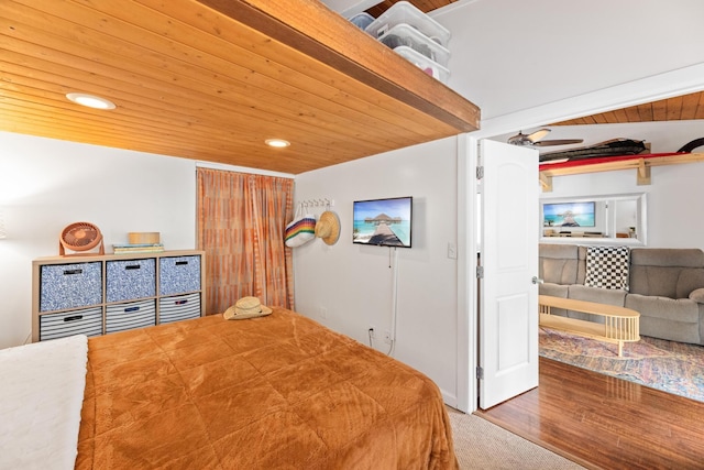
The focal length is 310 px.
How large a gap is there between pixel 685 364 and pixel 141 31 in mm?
4955

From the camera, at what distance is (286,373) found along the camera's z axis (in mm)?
1462

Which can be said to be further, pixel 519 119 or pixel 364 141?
pixel 364 141

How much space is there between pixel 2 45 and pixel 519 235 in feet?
10.5

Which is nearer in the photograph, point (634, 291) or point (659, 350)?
point (659, 350)

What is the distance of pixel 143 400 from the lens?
4.04 ft

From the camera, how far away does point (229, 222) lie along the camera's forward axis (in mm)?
3598

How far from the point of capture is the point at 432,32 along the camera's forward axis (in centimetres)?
209

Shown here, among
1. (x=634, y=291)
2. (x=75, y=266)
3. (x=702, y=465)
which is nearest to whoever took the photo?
(x=702, y=465)

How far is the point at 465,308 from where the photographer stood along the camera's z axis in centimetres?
231

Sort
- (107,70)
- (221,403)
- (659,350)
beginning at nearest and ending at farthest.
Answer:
(221,403), (107,70), (659,350)

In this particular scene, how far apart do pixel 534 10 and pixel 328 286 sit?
9.85 ft

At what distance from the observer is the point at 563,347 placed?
11.6ft

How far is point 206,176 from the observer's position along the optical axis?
3418mm

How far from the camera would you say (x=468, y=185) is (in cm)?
229

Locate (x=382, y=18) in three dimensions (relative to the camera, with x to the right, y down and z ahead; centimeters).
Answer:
(18, -130, 183)

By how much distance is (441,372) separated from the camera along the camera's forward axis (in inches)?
98.3

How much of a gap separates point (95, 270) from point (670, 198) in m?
6.65

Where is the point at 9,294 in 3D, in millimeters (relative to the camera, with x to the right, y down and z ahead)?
(-2758, 478, 2461)

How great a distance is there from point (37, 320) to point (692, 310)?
628 centimetres

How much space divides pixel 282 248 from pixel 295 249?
21cm

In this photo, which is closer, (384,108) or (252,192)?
(384,108)

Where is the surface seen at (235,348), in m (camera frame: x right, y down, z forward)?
(-0.67, 0.65, 1.77)
